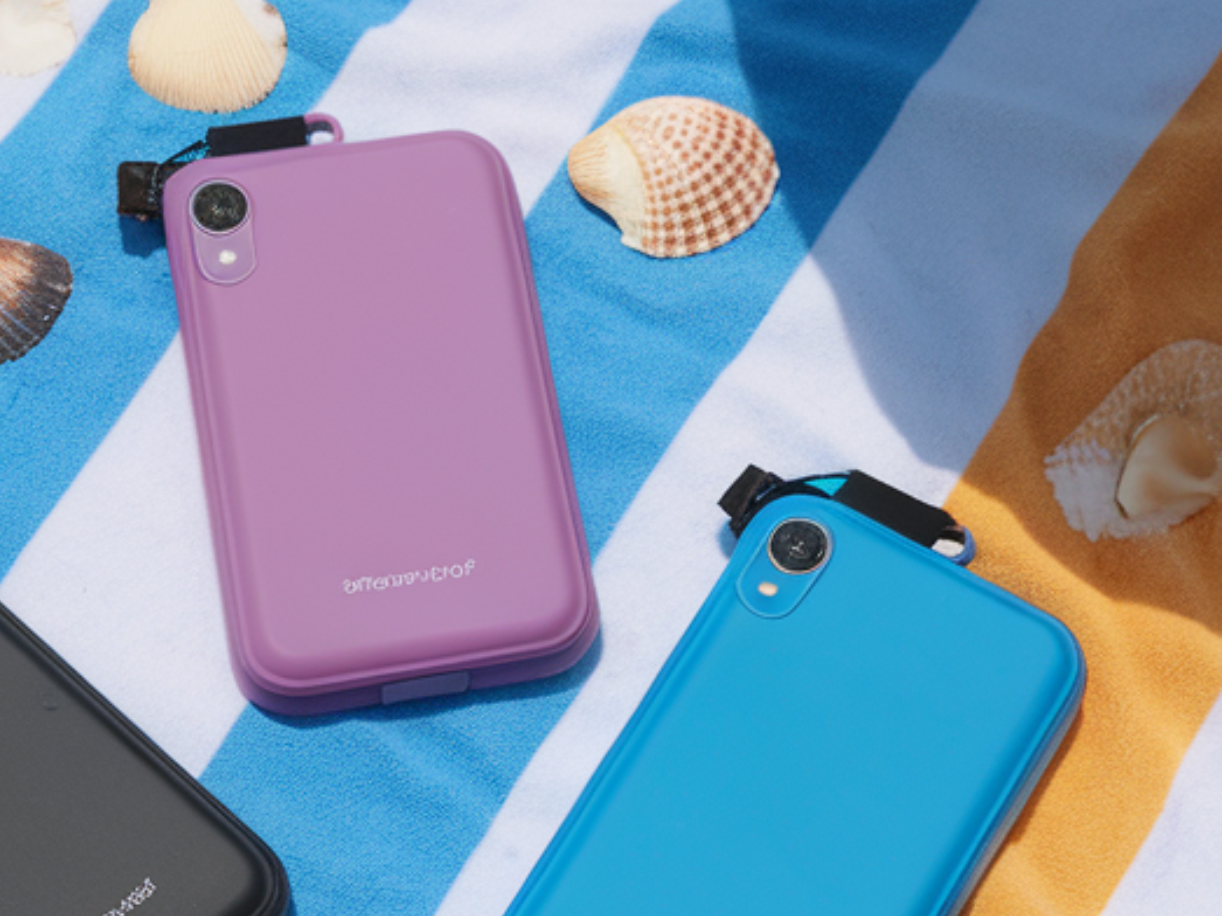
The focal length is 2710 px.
The purple waterproof phone case at x=375, y=419 has a depth from the camera of 72.9 cm.
The spot at x=802, y=847 and the purple waterproof phone case at x=375, y=419 are 16.0 cm apart.
The distance from the camera to the blue waterproof phone case at x=786, y=828 comes out to 71.0 cm.
